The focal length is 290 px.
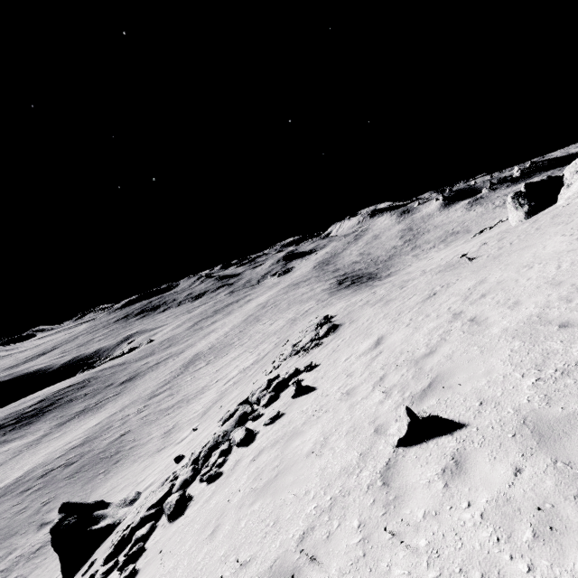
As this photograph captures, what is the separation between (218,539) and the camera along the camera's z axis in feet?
19.5

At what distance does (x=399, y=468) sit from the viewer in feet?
15.3

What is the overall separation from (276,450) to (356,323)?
10.7m

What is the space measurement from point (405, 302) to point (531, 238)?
22.3ft

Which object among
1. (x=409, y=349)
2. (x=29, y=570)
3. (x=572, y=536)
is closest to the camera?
(x=572, y=536)

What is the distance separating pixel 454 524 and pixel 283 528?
2971 millimetres

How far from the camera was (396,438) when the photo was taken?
17.0ft

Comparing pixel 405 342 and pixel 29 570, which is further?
pixel 29 570

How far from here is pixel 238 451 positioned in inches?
400

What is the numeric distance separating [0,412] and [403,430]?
81.6m

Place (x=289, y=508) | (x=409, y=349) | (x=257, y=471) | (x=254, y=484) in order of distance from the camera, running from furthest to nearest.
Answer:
(x=409, y=349), (x=257, y=471), (x=254, y=484), (x=289, y=508)

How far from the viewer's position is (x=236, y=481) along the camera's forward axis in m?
7.96

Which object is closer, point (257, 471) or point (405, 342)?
point (257, 471)

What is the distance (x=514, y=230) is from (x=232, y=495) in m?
23.8

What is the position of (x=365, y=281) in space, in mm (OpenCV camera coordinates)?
(12246, -1232, 46375)

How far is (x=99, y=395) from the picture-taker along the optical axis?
5044 centimetres

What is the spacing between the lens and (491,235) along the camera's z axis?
26.4 m

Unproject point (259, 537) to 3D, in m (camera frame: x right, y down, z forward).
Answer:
(-0.52, 4.43, 5.15)

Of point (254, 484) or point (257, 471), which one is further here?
point (257, 471)

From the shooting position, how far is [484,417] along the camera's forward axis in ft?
15.0

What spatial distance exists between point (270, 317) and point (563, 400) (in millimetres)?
43449

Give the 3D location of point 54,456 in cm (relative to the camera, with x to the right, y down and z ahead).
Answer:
(-2230, 1594, 2750)

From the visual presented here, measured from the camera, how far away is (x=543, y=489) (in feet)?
10.2
